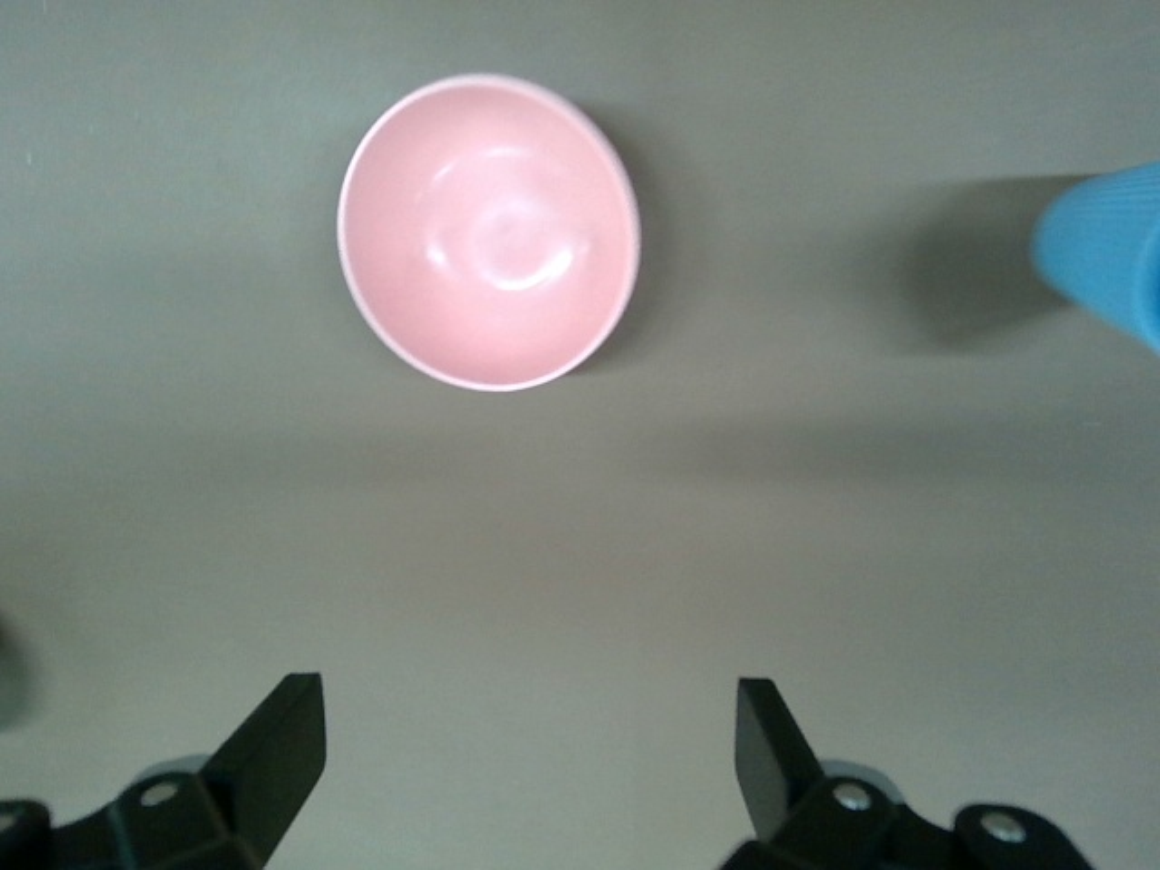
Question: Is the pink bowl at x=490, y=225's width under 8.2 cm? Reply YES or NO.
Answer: NO

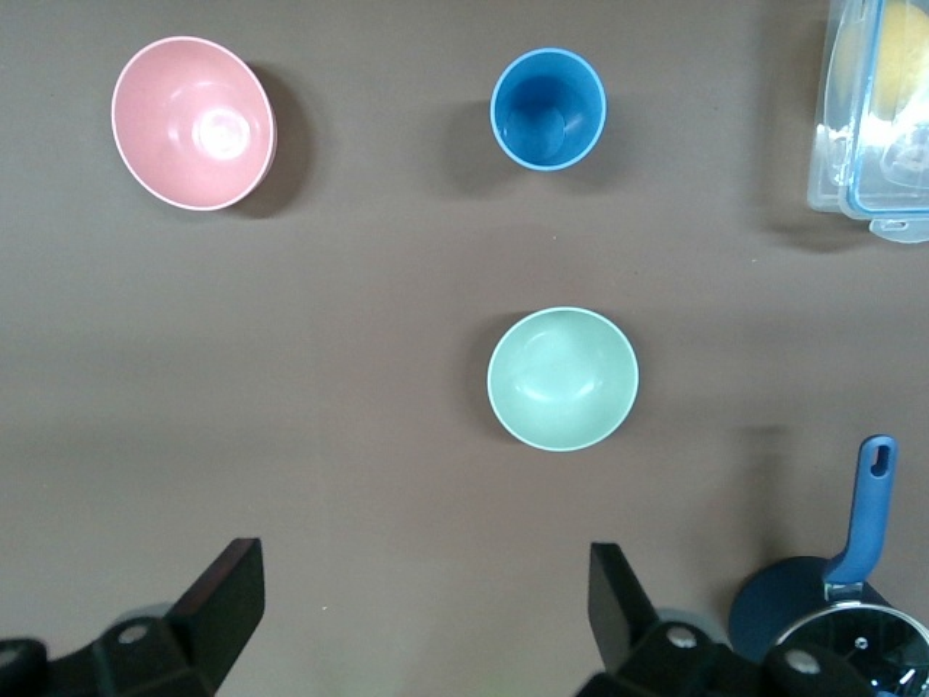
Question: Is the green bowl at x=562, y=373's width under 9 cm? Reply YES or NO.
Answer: NO

